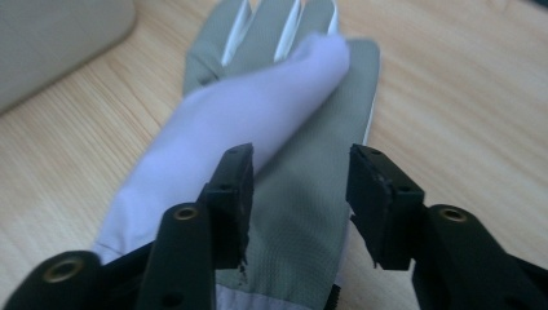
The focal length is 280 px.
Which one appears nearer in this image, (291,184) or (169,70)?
(291,184)

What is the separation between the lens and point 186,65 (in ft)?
0.513

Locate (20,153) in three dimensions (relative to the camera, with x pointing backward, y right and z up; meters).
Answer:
(-0.156, -0.142, 0.001)

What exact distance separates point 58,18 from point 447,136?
0.228m

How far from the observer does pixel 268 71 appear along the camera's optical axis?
12.8 centimetres

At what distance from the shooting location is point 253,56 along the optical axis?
0.514ft

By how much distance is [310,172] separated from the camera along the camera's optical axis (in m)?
0.109

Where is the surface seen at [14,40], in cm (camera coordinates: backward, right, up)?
(-14.5, -13.4, 5.9)

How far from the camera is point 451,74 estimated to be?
0.182 meters

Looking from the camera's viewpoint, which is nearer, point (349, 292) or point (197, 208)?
point (197, 208)

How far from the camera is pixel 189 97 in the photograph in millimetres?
137

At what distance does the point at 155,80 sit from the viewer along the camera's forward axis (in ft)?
0.586

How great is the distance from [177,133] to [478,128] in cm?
16.8

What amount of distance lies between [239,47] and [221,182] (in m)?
0.111

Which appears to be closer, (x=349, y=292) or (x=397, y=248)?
(x=397, y=248)

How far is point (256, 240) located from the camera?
0.093 m

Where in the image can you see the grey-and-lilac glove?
(284, 168)

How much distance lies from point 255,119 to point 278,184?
0.100ft
